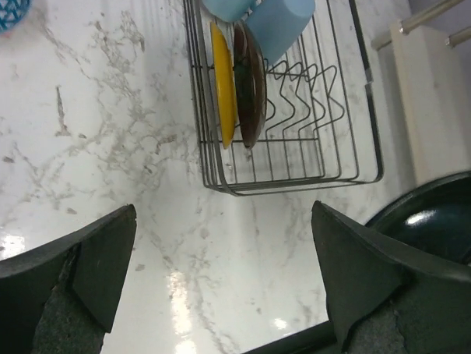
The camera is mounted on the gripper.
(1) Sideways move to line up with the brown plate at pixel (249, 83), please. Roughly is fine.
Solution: 27 mm right.
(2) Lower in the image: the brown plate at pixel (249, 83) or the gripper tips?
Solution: The gripper tips.
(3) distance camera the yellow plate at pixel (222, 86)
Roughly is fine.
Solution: 308 mm.
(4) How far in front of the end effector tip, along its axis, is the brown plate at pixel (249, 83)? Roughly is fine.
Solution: 209 mm.
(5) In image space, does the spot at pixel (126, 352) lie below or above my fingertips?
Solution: Below.
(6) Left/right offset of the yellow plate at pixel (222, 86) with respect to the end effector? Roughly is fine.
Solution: 2 mm left.
